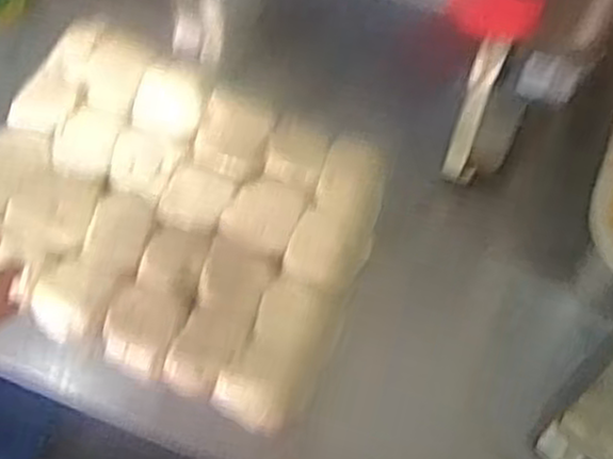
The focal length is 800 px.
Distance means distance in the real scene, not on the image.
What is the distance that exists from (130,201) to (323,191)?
15.0cm

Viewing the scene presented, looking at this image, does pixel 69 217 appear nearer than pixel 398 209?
Yes

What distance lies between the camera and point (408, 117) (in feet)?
2.581

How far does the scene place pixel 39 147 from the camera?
25.56 inches

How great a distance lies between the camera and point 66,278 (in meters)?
0.608

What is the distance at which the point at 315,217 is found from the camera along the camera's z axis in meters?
0.618

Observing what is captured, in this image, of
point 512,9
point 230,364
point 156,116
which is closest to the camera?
point 512,9

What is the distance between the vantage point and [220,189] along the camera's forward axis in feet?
2.056

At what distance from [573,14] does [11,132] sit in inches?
17.81

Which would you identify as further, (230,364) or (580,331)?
(580,331)

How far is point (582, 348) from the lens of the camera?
688mm

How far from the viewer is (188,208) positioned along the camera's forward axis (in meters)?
0.623

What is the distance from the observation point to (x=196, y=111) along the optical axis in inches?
25.25

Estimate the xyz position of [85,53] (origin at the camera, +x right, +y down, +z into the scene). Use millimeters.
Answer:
(-184, -147, 671)

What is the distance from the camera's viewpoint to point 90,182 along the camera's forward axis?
637 mm

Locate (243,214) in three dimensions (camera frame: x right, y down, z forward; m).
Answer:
(-0.048, -0.012, 0.620)

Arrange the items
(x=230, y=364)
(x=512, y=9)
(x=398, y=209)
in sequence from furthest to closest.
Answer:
(x=398, y=209), (x=230, y=364), (x=512, y=9)

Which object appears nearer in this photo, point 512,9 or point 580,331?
point 512,9

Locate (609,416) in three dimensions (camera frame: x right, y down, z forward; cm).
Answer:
(22.4, 13.8, 59.0)

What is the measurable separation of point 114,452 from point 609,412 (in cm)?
94.6

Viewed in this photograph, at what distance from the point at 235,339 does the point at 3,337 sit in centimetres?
19.4

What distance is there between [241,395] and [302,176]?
0.563ft

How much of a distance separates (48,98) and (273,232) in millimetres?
220
